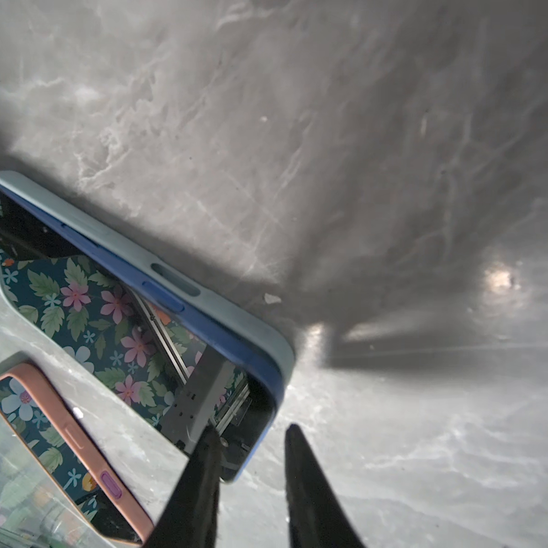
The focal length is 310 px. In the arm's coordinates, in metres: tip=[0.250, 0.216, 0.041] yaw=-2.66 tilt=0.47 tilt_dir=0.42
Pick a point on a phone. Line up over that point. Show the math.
Phone: at (51, 448)
Spot straight below the gripper: (258, 413)
Error right in the image ≈ -0.171 m
Error up in the image ≈ -0.128 m
Image right, in the arm's axes = (cos(yaw), sin(yaw)) = (cos(-2.66), sin(-2.66)) = (-0.886, -0.463)
Image up, in the arm's axes = (-sin(yaw), cos(yaw)) = (0.463, -0.886)
Move = error right × image right + error up × image up = -0.171 × (-0.886, -0.463) + (-0.128) × (0.463, -0.886) = (0.092, 0.193) m
New position = tip + move = (0.250, 0.216) + (0.092, 0.193) = (0.342, 0.409) m
Length of the move = √(0.092² + 0.193²) = 0.214 m
Lined up already (within 0.02 m)? 0.214 ≥ 0.02, so no
